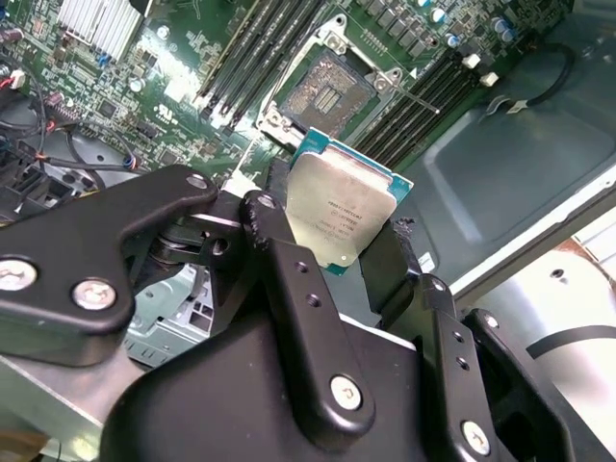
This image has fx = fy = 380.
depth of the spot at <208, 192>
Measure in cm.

10.2 centimetres or so.

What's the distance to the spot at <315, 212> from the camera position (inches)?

Roughly 5.8 inches.

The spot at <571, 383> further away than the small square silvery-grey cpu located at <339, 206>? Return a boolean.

True

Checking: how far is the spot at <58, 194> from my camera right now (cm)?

27.7 centimetres from the camera.

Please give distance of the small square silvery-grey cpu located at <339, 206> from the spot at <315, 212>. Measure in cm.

Straight line: 1.0 centimetres.

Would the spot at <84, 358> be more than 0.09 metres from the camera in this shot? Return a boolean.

False

